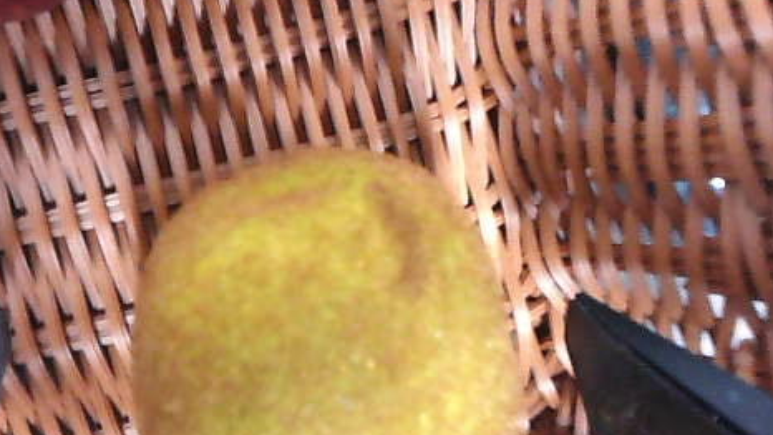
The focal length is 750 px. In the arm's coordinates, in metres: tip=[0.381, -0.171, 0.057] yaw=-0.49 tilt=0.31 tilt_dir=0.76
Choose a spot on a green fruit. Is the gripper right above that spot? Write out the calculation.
Green fruit: pixel (329, 377)
Spot straight below the gripper: (297, 319)
Gap right in the image ~ 0.000 m
Gap up in the image ~ 0.001 m
Image right, in the arm's axes = (cos(yaw), sin(yaw)) = (cos(-0.49), sin(-0.49)) = (0.882, -0.471)
Image up, in the arm's axes = (-sin(yaw), cos(yaw)) = (0.471, 0.882)
Move = gap right * image right + gap up * image up = 0.000 * (0.882, -0.471) + 0.001 * (0.471, 0.882) = (0.000, 0.001) m
Goal = tip + move = (0.381, -0.171) + (0.000, 0.001) = (0.381, -0.170) m
Length of the move = sqrt(0.000**2 + 0.001**2) = 0.001 m
Lined up (within 0.02 m)? 0.001 < 0.02, so yes
